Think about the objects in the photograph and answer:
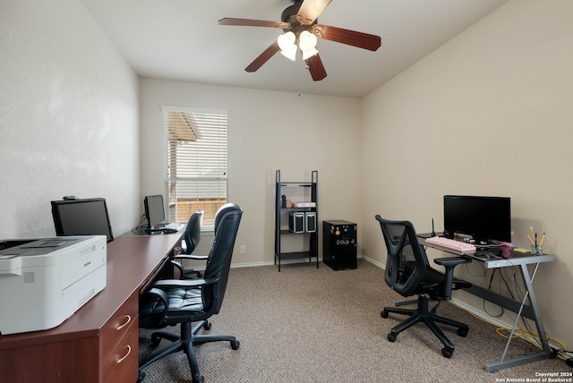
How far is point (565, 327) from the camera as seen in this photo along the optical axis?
187 centimetres

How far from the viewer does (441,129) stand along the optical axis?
112 inches

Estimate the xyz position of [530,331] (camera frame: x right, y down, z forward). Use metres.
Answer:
(2.01, 1.15, 2.07)

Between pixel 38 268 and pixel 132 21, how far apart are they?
244 cm

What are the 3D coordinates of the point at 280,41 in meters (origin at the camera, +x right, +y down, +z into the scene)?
(-0.04, -1.15, 1.92)

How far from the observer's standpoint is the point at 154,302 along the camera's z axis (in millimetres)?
1651

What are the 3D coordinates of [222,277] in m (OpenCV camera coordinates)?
(-0.43, 0.57, 1.67)

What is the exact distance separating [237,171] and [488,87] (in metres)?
3.17

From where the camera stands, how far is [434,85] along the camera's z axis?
2941mm

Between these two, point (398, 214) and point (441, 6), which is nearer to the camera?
point (441, 6)

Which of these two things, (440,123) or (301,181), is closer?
(440,123)

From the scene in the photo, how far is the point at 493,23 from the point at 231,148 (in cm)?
331

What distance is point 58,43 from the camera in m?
1.81

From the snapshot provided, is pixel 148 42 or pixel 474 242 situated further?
pixel 148 42

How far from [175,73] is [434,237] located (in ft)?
12.3

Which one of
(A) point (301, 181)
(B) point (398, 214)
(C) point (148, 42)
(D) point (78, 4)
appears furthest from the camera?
(A) point (301, 181)

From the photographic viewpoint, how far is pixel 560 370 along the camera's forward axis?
174 cm

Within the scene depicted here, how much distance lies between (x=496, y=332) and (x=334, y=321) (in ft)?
4.60

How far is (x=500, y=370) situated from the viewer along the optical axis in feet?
5.75

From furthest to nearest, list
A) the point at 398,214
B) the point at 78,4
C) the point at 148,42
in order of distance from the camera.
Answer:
the point at 398,214 → the point at 148,42 → the point at 78,4

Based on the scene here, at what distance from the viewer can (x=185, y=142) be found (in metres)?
3.82

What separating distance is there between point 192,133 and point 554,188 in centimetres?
406

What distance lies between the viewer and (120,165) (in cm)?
290
